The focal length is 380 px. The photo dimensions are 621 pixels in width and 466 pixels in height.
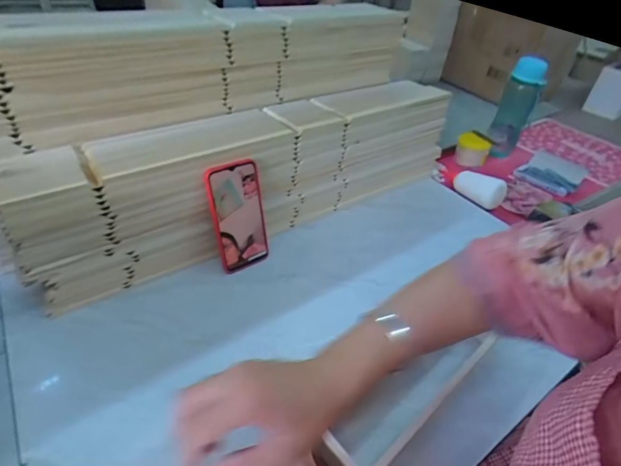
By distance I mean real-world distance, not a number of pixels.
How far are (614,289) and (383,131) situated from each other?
48.5 cm

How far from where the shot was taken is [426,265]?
636mm

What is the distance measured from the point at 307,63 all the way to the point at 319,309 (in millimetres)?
424

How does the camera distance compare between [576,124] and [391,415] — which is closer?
[391,415]

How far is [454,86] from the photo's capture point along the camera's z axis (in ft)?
4.370

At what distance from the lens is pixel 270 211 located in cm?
62.5

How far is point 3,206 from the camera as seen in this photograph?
15.25 inches

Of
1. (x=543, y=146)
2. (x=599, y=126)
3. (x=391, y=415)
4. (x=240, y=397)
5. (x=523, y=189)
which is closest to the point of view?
(x=240, y=397)

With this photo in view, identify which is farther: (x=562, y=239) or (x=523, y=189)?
(x=523, y=189)

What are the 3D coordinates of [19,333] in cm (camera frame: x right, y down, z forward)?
(-36.2, 12.6, 47.1)

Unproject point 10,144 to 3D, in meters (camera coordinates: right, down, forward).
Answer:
(-0.365, -0.107, 0.460)

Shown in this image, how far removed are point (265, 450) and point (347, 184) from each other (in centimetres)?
50.7

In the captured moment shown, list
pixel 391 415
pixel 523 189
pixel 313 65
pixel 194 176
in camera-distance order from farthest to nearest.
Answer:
pixel 523 189 > pixel 313 65 > pixel 194 176 > pixel 391 415

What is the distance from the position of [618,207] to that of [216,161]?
0.425 meters

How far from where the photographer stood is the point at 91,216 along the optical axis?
0.447 meters

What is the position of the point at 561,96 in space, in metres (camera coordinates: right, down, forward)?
(0.860, -0.467, 1.297)

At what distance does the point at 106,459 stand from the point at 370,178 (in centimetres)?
59.0

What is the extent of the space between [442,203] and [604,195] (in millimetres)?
412

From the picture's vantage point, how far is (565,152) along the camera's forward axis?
3.438ft

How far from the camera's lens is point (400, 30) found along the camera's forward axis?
769 mm

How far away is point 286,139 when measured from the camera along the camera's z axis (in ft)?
1.848

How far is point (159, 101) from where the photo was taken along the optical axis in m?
0.537

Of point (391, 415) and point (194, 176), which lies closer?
point (391, 415)
